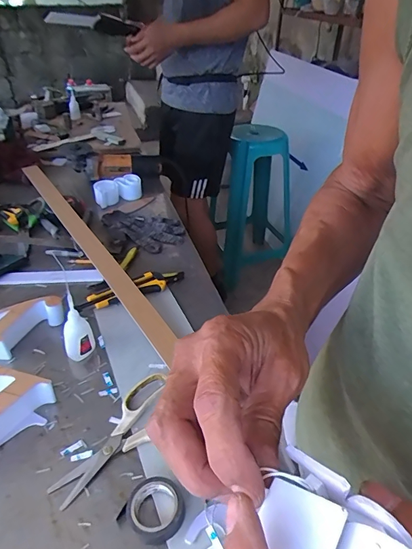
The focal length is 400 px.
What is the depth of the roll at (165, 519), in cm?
41.5
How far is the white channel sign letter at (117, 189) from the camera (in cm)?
103.3
